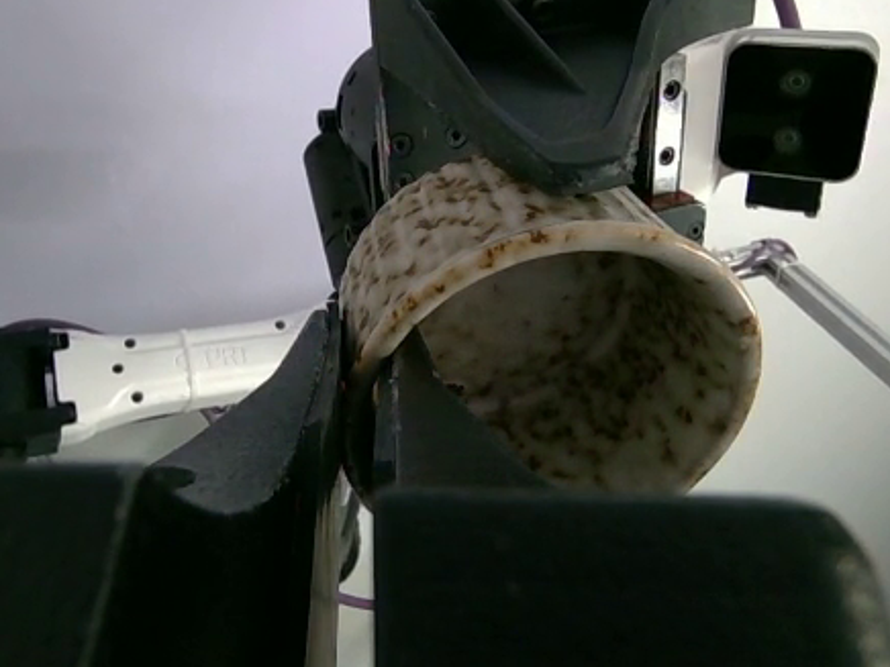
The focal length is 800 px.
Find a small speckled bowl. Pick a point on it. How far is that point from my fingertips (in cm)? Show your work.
Where the fingertips would meet: at (369, 326), depth ≈ 14.9 cm
Small speckled bowl: at (588, 329), depth ≈ 16.9 cm
Forward = object depth - fingertip depth = 16.9 - 14.9 = 2.0 cm
Right of the fingertips ≈ 4.6 cm
Down from the fingertips ≈ 0.3 cm
Distance = sqrt(forward^2 + right^2 + down^2) = sqrt(2.0^2 + 4.6^2 + 0.3^2) = 5.0 cm
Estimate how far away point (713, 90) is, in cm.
24.9
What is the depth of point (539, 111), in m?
0.145
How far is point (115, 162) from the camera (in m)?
0.748
